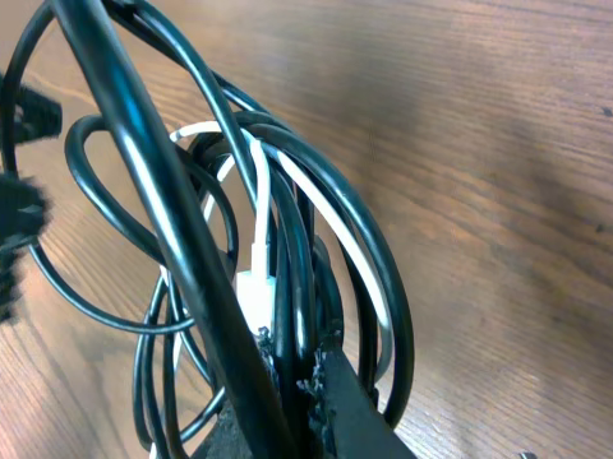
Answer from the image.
Looking at the spot at <337, 42> and the spot at <484, 61>, the camera sits closer to the spot at <484, 61>.
Of the spot at <535, 175> and the spot at <46, 121>, the one farther from the camera is the spot at <535, 175>.
Of the spot at <414, 214> and the spot at <162, 109>, the more remote from the camera is the spot at <162, 109>.
The direct distance between the spot at <484, 61> and the spot at <414, 214> works out to one hundred thirty-five millimetres.
The z-distance from the camera to the spot at <581, 305> is two hundred thirty-nine millimetres.
